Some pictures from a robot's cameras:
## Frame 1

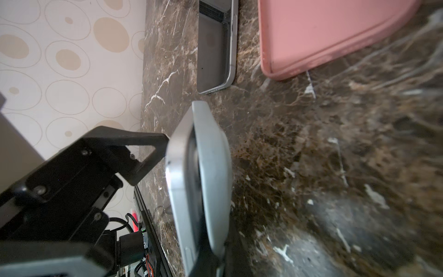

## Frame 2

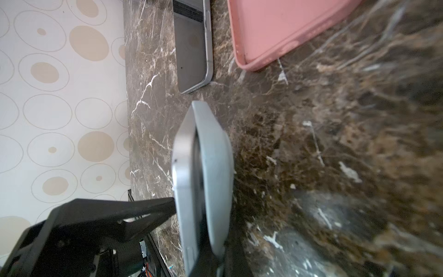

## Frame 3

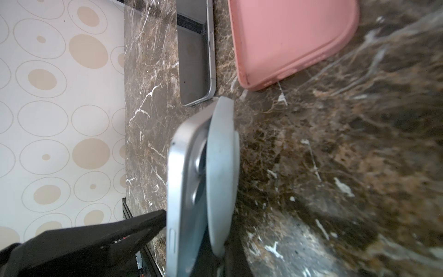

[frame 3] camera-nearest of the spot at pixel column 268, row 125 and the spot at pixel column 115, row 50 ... spot at pixel column 268, row 125
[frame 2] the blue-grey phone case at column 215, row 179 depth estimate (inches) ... 2.3
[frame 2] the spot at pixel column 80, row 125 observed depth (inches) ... 21.0
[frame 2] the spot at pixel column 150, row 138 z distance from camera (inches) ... 13.3
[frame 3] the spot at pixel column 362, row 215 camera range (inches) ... 3.0
